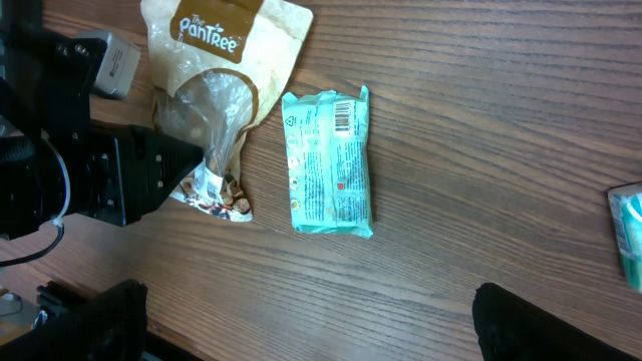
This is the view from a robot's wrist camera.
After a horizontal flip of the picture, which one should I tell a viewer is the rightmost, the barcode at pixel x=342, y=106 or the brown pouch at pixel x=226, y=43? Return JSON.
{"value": "the brown pouch"}
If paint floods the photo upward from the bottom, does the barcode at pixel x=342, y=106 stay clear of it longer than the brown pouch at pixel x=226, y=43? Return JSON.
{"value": "no"}
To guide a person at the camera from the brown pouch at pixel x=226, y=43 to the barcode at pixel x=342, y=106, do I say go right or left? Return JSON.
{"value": "right"}
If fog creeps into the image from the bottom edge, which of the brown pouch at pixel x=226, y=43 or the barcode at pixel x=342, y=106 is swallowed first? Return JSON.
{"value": "the barcode"}
